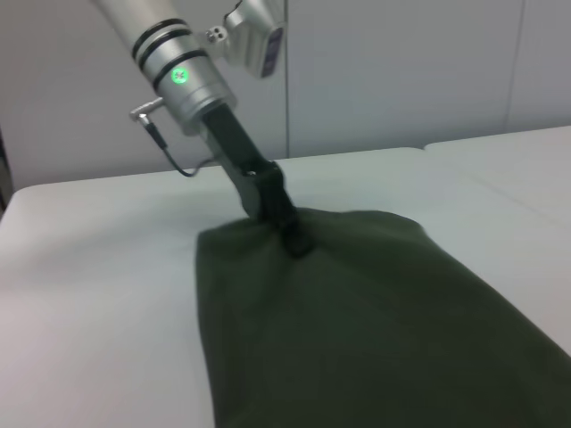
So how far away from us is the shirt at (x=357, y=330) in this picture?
Maybe 41.3 centimetres.
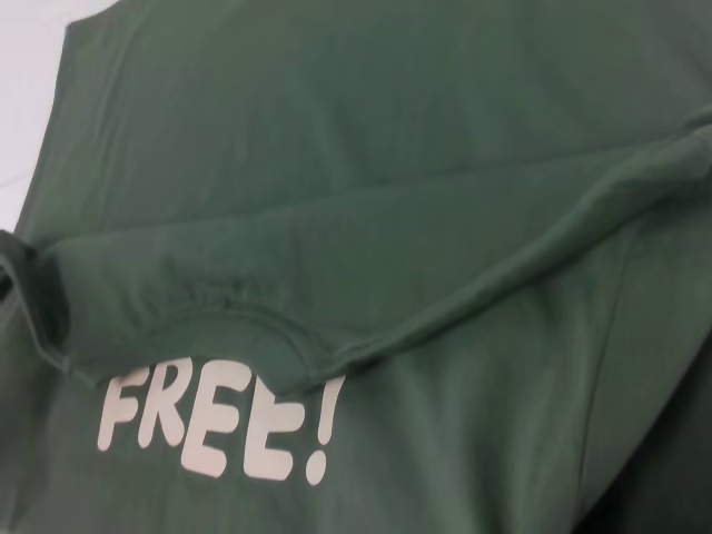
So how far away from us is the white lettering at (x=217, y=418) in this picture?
Maybe 32.7 centimetres.
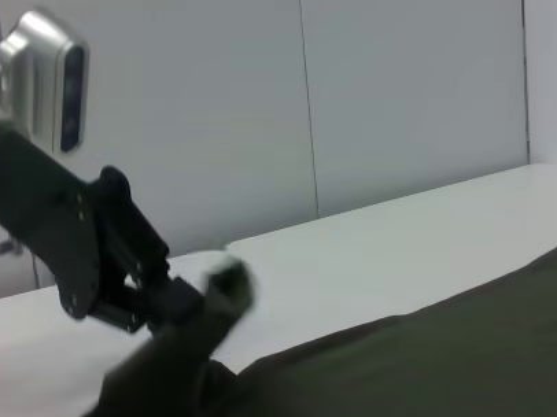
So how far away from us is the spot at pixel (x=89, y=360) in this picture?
Maybe 65.7 centimetres.
